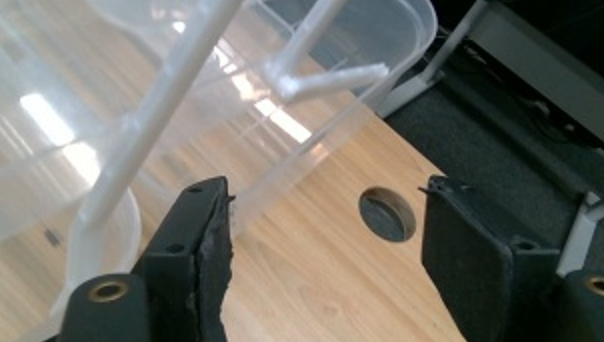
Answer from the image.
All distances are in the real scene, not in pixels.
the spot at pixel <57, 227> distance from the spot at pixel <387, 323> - 207 mm.
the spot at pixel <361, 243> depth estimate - 310 mm.
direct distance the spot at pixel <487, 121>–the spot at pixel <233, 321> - 1656 mm.
